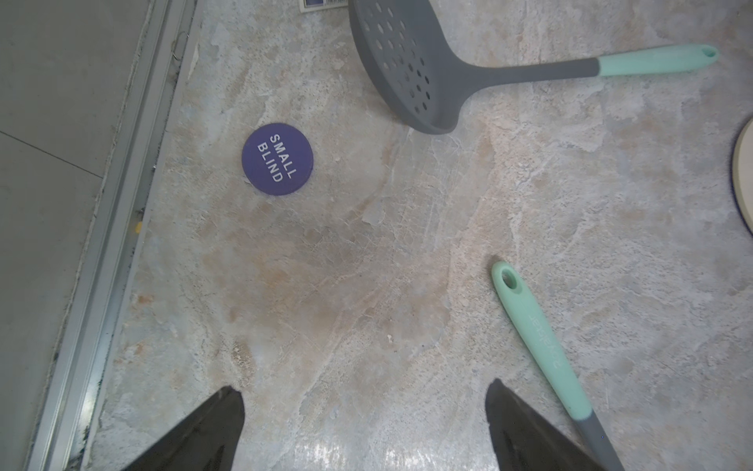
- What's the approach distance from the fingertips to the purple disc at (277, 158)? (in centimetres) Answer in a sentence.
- The forward offset of the purple disc at (277, 158) from the gripper's fingertips along the tool axis is 12.1 centimetres.
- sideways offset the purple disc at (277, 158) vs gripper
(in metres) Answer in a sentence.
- The left/right displacement of the purple disc at (277, 158) relative to the tool tip is 0.060 metres left.
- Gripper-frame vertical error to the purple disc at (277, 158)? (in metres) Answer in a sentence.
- For the arm to point straight at the purple disc at (277, 158), its up/down shift in the gripper's own frame is 0.058 metres up.
